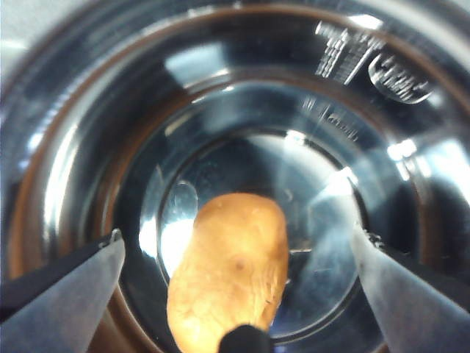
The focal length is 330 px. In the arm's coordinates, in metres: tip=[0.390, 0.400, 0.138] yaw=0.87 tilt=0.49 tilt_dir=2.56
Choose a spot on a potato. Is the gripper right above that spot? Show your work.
Potato: at (231, 273)
Going straight down, the gripper lands at: (242, 237)
Offset right in the picture ~ -0.004 m
Offset up in the picture ~ -0.015 m
Picture right, in the arm's axes = (cos(yaw), sin(yaw)) = (cos(0.87), sin(0.87)) = (0.645, 0.764)
Picture up, in the arm's axes = (-sin(yaw), cos(yaw)) = (-0.764, 0.645)
Move = offset right * picture right + offset up * picture up = -0.004 * (0.645, 0.764) + (-0.015) * (-0.764, 0.645) = (0.009, -0.013) m
Goal = tip + move = (0.390, 0.400) + (0.009, -0.013) = (0.399, 0.387) m
Distance to move = sqrt(0.009**2 + (-0.013)**2) = 0.016 m
Lined up (within 0.02 m)? 0.016 < 0.02, so yes
